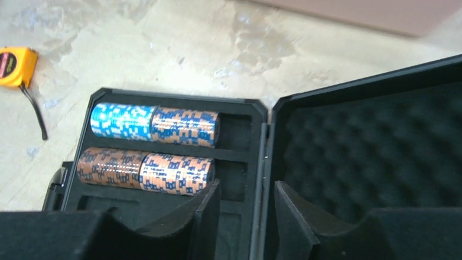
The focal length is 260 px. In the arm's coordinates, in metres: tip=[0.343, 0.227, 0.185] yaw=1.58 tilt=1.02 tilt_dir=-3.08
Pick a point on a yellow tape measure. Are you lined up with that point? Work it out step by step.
Yellow tape measure: pixel (16, 58)
Spot straight below the gripper: (257, 189)
Offset right in the picture ≈ -0.334 m
Offset up in the picture ≈ 0.179 m
Picture right, in the arm's axes = (cos(yaw), sin(yaw)) = (cos(1.58), sin(1.58)) = (-0.009, 1.000)
Picture up, in the arm's axes = (-sin(yaw), cos(yaw)) = (-1.000, -0.009)
Move = offset right · picture right + offset up · picture up = -0.334 · (-0.009, 1.000) + 0.179 · (-1.000, -0.009) = (-0.176, -0.336) m
New position = tip + move = (0.343, 0.227) + (-0.176, -0.336) = (0.167, -0.109) m
Length of the move = √((-0.176)² + (-0.336)²) = 0.379 m
Lined up (within 0.02 m)? 0.379 ≥ 0.02, so no
